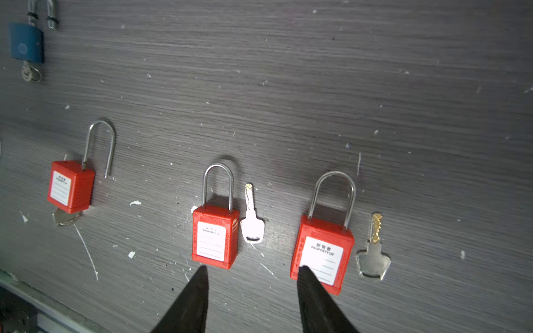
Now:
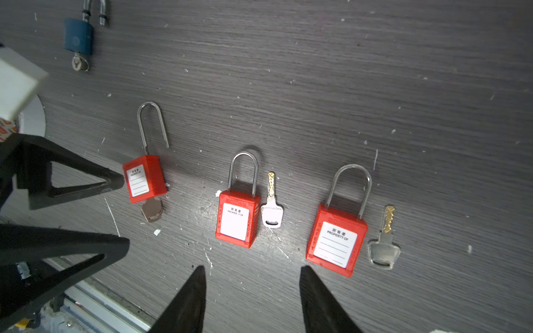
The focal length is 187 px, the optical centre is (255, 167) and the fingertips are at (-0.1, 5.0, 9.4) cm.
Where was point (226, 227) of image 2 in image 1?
[203, 247]
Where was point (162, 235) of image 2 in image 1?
[137, 257]
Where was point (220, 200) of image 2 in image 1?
[194, 219]
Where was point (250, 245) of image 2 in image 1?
[231, 265]
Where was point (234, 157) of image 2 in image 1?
[207, 170]
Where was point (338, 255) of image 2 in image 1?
[324, 271]
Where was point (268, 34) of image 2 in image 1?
[235, 31]
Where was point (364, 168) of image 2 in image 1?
[346, 175]
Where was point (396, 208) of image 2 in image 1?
[384, 215]
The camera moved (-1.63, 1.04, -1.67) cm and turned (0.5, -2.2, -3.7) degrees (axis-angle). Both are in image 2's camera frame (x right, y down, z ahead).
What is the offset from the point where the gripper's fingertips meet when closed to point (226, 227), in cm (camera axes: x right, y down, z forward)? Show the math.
In image 1: (203, 247)
Lens distortion: small
Corrected for the turn = (203, 247) rotated by (-0.5, 2.2, 3.7) degrees = (205, 245)
Parallax in x = 205 - 226 = -21 px
Pixels from centre = 205 - 255 = -50 px
Depth = (focal length * move right - pixels from centre * move ahead) / parallax = (187 * (-1.63) - (-50) * (-1.67)) / (-21) = (-304.81 - 83.5) / (-21) = -388.31 / (-21) = 18.5 cm
Right of the camera ≈ -2.9 cm
Down from the camera ≈ 5.5 cm
From the fingertips = (right, down, depth) - fingertips = (-2.9, 5.5, 18.5) - (-0.1, 5.0, 9.4) = (-2.8, 0.5, 9.1) cm
Is that point where the fingertips would close? no
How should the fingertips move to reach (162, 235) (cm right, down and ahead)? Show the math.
In image 1: (137, 257)
Lens distortion: small
Corrected for the turn = (137, 257) rotated by (-0.5, 2.2, 3.7) degrees = (141, 249)
Parallax in x = 141 - 162 = -21 px
Pixels from centre = 141 - 255 = -114 px
Depth = (focal length * move right - pixels from centre * move ahead) / parallax = (187 * (-1.63) - (-114) * (-1.67)) / (-21) = (-304.81 - 190.38) / (-21) = -495.19 / (-21) = 23.6 cm
Right of the camera ≈ -11.8 cm
Down from the camera ≈ 8.0 cm
From the fingertips = (right, down, depth) - fingertips = (-11.8, 8.0, 23.6) - (-0.1, 5.0, 9.4) = (-11.7, 3.0, 14.2) cm
Is that point where the fingertips would close? no
